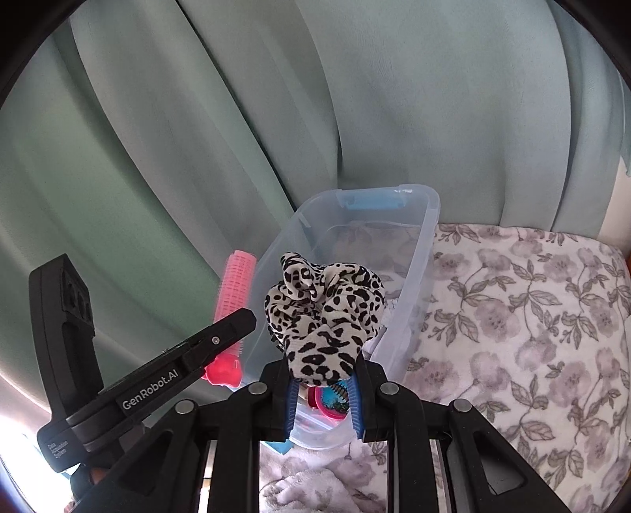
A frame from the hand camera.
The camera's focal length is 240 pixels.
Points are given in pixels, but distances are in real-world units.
distance from the point at (199, 183) to the point at (299, 431) is roughly 12.7 inches
Along the camera's viewing axis, the point at (435, 243) is 16.0 inches out.
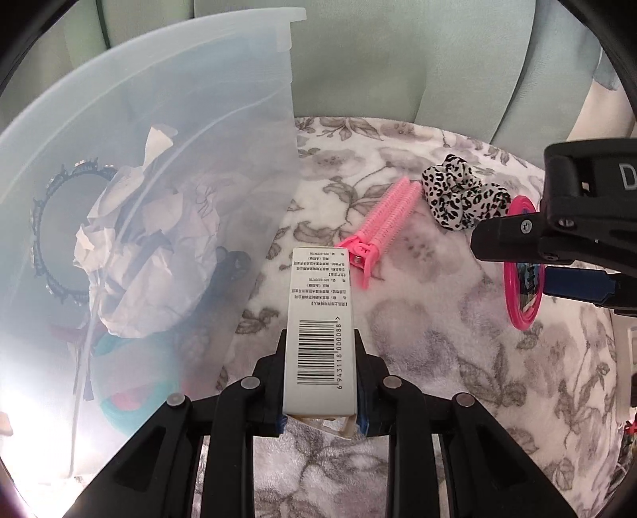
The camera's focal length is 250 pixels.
distance from the point at (208, 197) to the point at (150, 318) is roughly 2.7 inches
Along the camera's viewing axis, the point at (150, 318) is 3.9 inches out.
